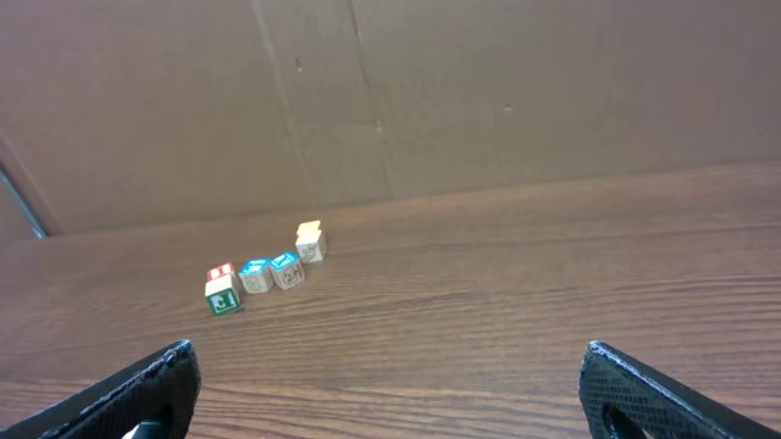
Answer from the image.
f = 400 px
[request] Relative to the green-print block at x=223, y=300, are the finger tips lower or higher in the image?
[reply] lower
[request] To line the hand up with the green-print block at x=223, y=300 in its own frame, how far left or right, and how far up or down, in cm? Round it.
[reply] 19 centimetres left, 20 centimetres down
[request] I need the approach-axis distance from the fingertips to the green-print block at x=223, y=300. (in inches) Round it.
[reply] 12 inches
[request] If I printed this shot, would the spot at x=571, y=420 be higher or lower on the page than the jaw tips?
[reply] lower
